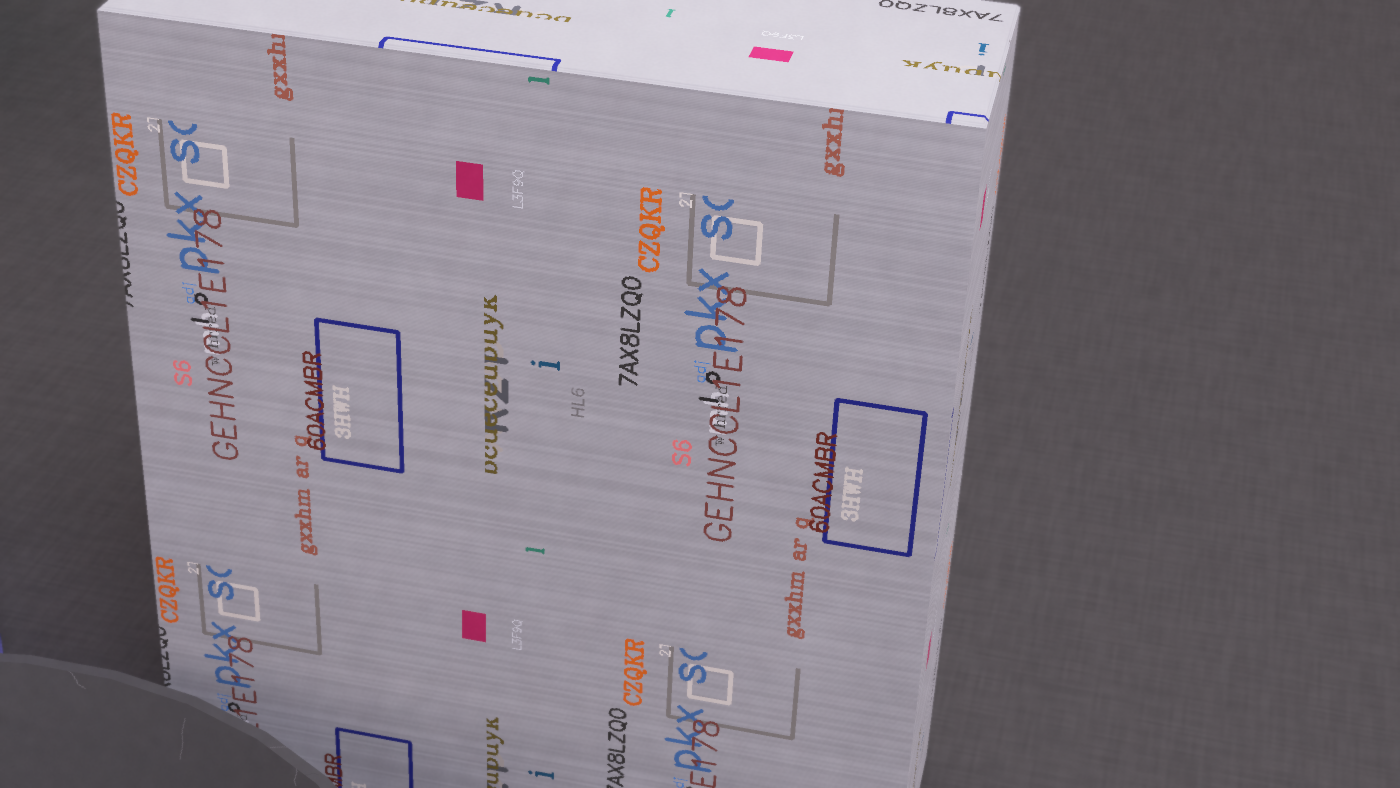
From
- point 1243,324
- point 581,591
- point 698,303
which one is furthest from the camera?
point 1243,324

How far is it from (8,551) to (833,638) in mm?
263

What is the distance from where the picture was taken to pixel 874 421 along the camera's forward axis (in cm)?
45.2

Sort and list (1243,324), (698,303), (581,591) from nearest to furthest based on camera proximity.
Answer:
1. (698,303)
2. (581,591)
3. (1243,324)

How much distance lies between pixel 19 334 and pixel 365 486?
0.925ft

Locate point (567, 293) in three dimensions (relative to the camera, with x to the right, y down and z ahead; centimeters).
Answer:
(-2.6, -2.0, 45.2)

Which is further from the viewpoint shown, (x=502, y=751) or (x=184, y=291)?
(x=502, y=751)

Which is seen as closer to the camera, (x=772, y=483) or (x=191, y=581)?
(x=772, y=483)

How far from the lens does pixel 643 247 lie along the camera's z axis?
0.443 m

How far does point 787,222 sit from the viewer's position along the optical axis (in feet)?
1.422

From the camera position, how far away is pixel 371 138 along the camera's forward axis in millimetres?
444

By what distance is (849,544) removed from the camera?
1.535 ft

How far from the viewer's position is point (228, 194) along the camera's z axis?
458 millimetres

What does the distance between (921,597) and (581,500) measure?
0.242 feet

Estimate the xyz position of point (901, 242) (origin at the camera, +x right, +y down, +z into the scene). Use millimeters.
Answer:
(38, -29, 430)

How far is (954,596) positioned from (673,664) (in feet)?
0.508

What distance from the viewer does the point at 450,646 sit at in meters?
0.506

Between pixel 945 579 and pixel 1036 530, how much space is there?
138 mm

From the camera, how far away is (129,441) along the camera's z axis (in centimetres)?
67.7

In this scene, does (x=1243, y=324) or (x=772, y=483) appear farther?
(x=1243, y=324)

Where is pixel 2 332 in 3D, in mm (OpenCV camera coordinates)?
(-223, -20, 727)

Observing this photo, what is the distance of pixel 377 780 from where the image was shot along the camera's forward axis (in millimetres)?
531
